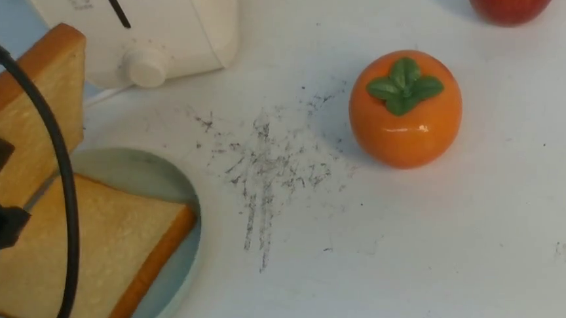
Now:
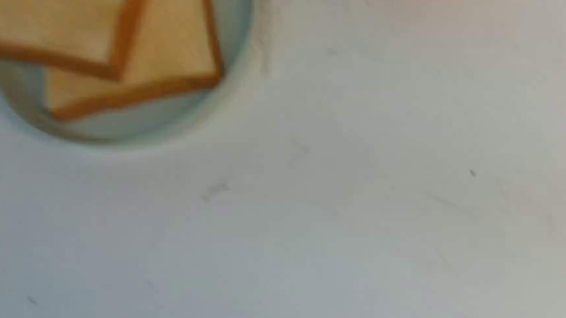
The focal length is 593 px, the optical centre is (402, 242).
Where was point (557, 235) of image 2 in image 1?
out of view
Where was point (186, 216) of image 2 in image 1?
out of view
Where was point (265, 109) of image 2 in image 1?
[256, 299]
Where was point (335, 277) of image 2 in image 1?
out of view
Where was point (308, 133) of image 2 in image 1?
out of view
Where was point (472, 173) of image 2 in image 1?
out of view
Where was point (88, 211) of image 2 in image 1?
out of view
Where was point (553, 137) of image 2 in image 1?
out of view
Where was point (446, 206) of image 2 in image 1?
out of view
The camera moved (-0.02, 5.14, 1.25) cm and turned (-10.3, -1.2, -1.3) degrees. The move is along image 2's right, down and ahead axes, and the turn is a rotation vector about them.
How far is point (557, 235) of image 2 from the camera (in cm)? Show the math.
In image 1: out of view, so can't triangulate
Depth ~ 34.9 cm
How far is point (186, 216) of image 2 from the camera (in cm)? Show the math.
In image 1: out of view, so can't triangulate
Depth ~ 37.6 cm
